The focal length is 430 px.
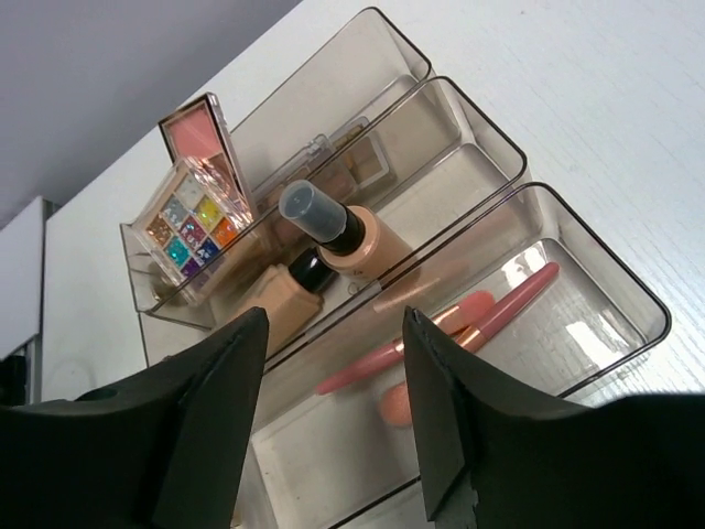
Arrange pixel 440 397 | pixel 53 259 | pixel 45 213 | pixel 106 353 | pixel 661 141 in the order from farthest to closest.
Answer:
pixel 45 213 → pixel 53 259 → pixel 106 353 → pixel 661 141 → pixel 440 397

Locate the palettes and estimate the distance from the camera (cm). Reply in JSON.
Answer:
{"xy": [194, 209], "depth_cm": 28.0}

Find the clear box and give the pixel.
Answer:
(628, 298)

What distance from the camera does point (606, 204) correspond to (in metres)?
0.217

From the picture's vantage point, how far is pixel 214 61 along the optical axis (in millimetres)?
464

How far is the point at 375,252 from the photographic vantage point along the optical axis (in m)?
0.216

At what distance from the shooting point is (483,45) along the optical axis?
11.15 inches

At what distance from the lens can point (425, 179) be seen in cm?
27.3

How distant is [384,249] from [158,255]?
16.7cm

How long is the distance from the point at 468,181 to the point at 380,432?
0.154 meters

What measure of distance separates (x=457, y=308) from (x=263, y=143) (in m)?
0.185

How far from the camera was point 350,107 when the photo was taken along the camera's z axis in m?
0.315

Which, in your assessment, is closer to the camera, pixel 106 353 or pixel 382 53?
pixel 382 53

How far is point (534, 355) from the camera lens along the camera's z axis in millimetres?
212

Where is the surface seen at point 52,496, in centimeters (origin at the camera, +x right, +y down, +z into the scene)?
(-3.5, 2.6, 5.0)

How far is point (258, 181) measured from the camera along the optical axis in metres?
0.336

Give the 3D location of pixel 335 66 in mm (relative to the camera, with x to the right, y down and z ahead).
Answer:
(-11, -133, 279)

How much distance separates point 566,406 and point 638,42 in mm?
249

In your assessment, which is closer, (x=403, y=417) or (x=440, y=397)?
(x=440, y=397)
